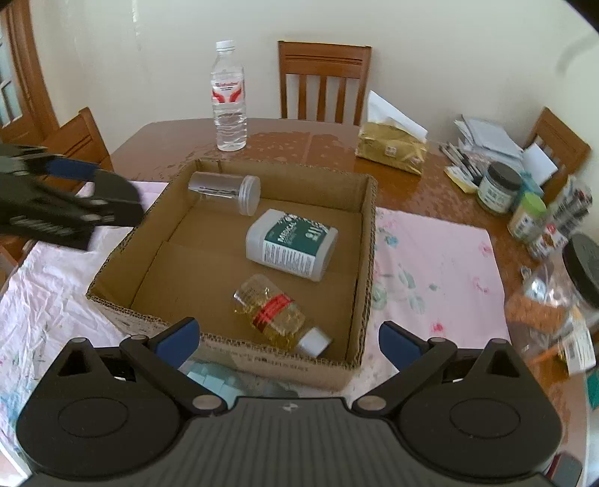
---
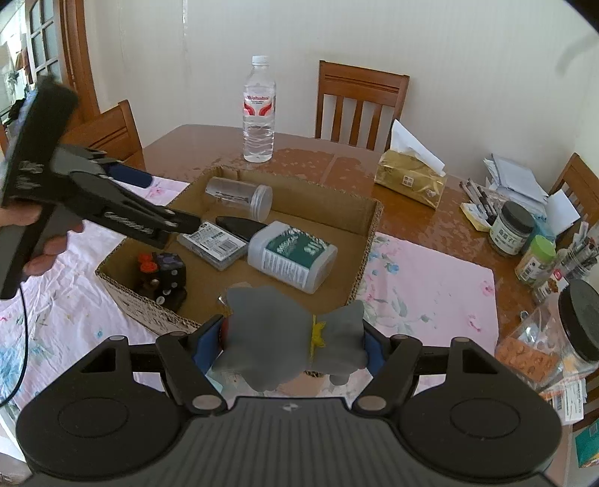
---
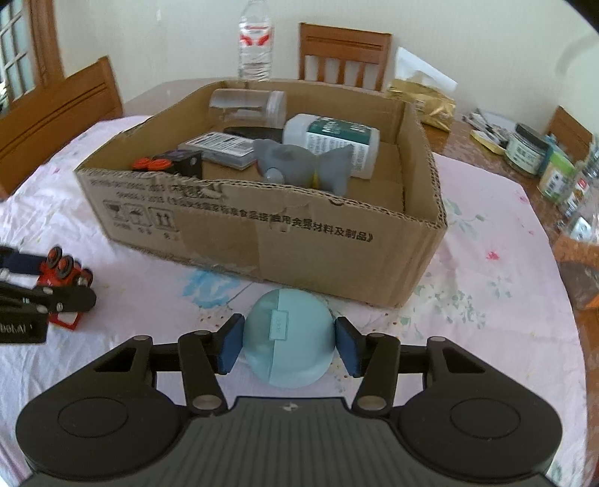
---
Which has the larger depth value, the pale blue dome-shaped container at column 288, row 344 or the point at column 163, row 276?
The point at column 163, row 276.

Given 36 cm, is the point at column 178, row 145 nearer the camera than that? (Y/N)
Y.

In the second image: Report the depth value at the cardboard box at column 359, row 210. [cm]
Approx. 35.9 cm.

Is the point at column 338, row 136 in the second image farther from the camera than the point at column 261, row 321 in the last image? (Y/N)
Y.

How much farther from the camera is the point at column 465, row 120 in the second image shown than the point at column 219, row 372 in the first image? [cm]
70.7 cm.

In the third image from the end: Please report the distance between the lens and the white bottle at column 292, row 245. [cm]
Approx. 26.5 cm.

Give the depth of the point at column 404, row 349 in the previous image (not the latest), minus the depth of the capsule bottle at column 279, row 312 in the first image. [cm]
-14.0 cm.

